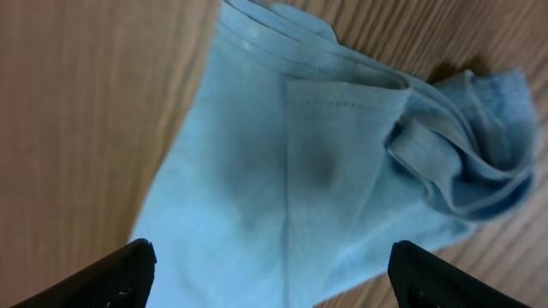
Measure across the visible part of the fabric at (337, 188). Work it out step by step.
True size ~ 17.0 cm
Edges: (174, 143), (474, 227)
Apparent size = sqrt((474 - 174)**2 + (227 - 143)**2) = 312 px
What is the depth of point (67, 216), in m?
0.201
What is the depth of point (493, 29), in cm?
12.2
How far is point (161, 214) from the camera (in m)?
0.173
